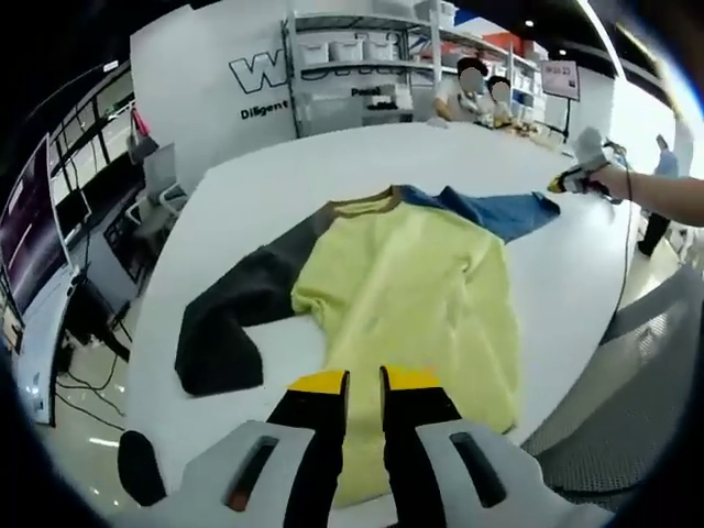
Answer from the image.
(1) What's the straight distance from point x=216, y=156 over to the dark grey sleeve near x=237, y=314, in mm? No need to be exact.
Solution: approximately 2605 mm
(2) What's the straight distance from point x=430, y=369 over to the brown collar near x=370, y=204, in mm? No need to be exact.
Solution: approximately 298 mm
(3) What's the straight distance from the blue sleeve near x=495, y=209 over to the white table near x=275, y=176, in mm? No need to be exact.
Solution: approximately 546 mm
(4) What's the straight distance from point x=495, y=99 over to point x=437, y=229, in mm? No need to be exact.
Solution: approximately 2057 mm
